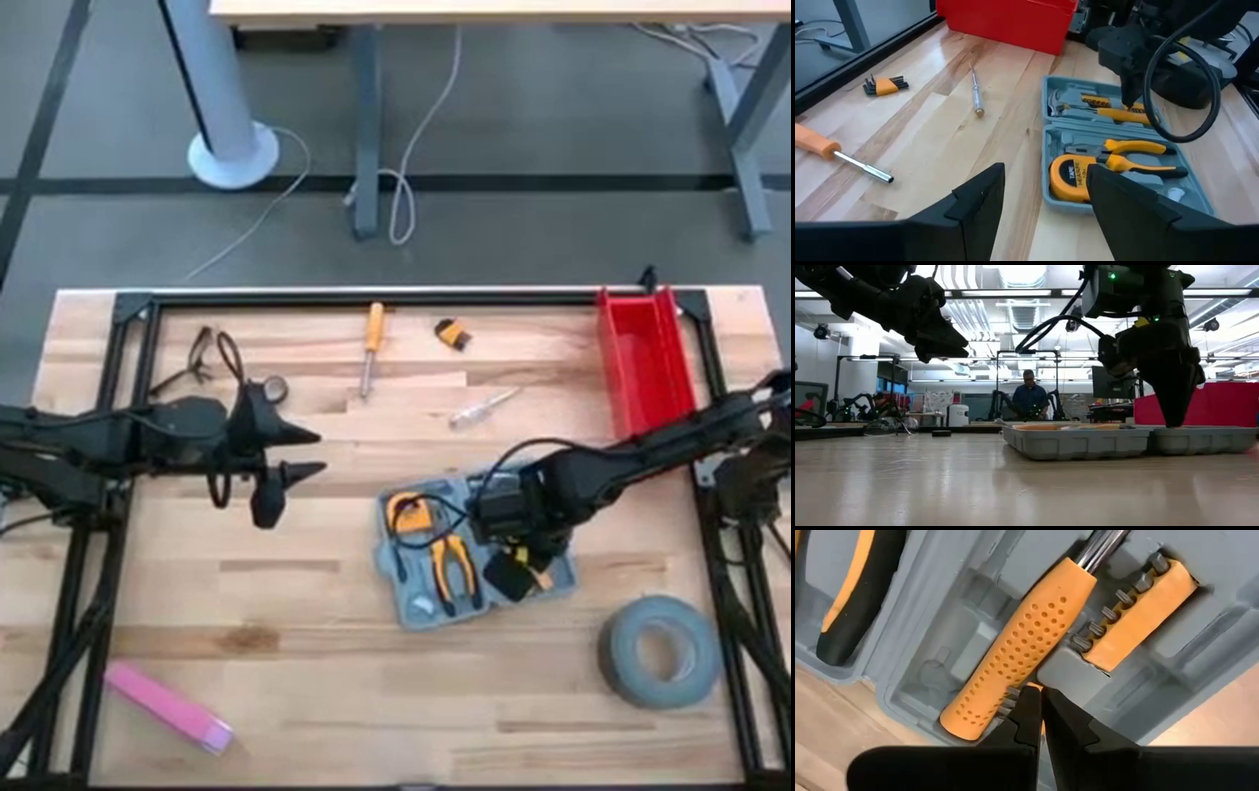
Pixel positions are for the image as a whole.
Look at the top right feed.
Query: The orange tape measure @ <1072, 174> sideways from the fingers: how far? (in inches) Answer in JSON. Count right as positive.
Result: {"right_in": 1.6}
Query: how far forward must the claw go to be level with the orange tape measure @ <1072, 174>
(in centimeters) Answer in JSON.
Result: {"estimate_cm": 14.6}
